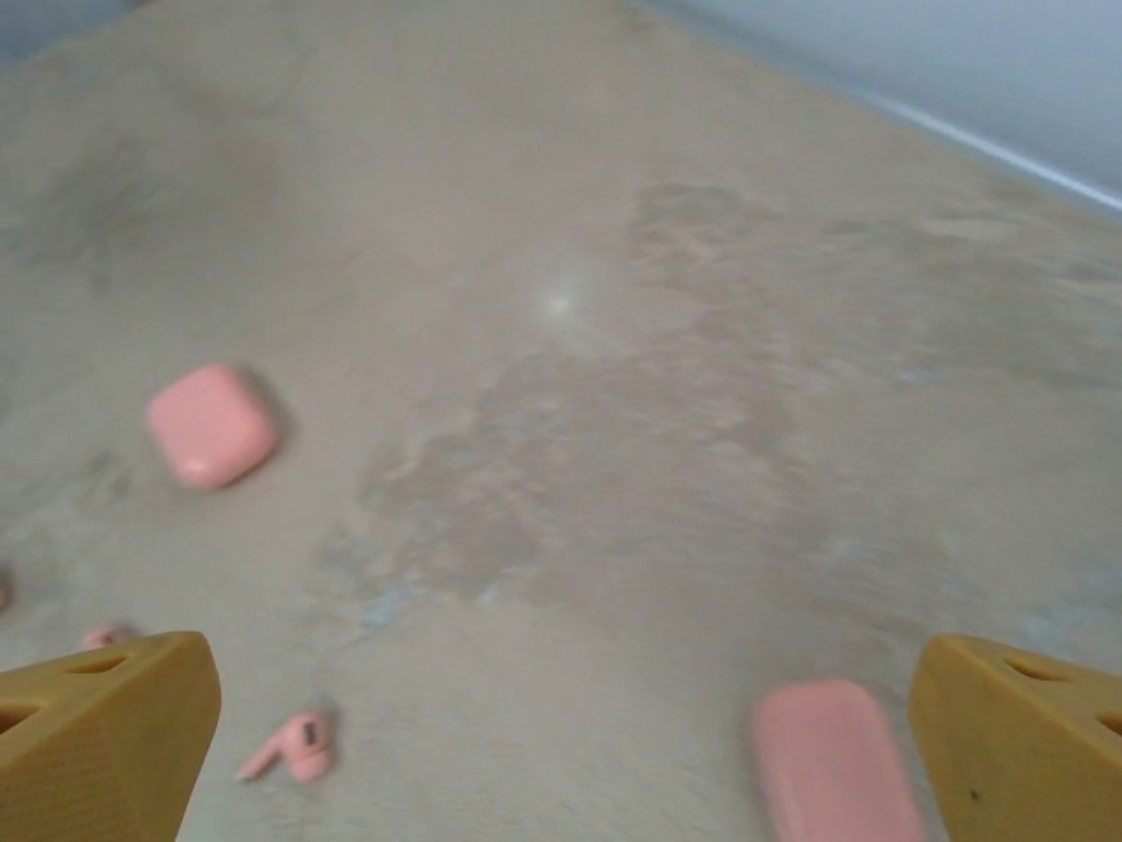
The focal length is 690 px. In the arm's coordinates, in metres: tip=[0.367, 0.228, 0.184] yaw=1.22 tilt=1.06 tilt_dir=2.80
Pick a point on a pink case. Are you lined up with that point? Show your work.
Pink case: at (835, 779)
Where the gripper would land, going straight down: (576, 795)
Error right in the image ≈ 0.080 m
Error up in the image ≈ 0.002 m
Image right, in the arm's axes = (cos(yaw), sin(yaw)) = (cos(1.22), sin(1.22)) = (0.344, 0.939)
Image up, in the arm's axes = (-sin(yaw), cos(yaw)) = (-0.939, 0.344)
Move = error right × image right + error up × image up = 0.080 × (0.344, 0.939) + 0.002 × (-0.939, 0.344) = (0.026, 0.076) m
New position = tip + move = (0.367, 0.228) + (0.026, 0.076) = (0.393, 0.304) m
Length of the move = √(0.026² + 0.076²) = 0.080 m
Lined up (within 0.02 m)? 0.080 ≥ 0.02, so no
